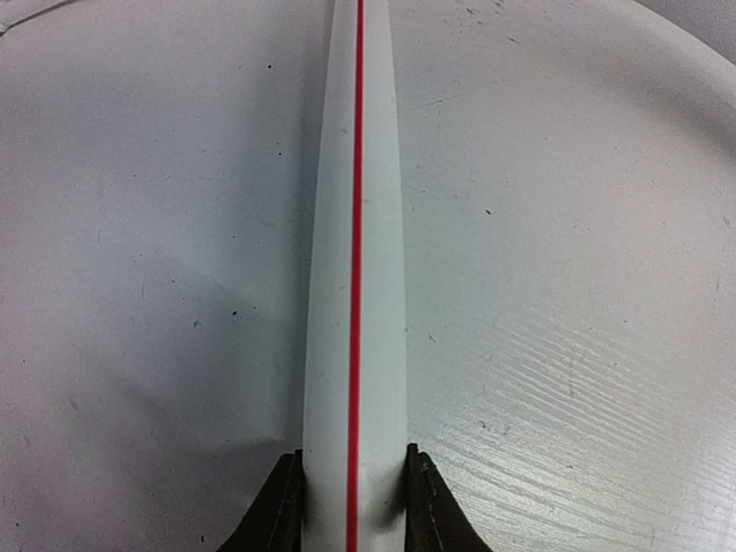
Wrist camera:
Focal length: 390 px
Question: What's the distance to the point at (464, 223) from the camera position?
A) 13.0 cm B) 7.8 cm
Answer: A

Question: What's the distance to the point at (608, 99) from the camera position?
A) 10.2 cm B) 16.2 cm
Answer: B

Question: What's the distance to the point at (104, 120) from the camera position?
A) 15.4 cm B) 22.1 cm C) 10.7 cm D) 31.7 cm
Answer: A

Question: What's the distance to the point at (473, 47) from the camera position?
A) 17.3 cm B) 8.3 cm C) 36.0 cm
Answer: A

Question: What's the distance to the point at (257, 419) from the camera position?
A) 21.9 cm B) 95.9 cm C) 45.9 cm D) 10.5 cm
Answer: D

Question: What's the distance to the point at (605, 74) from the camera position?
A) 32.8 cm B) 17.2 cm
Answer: B

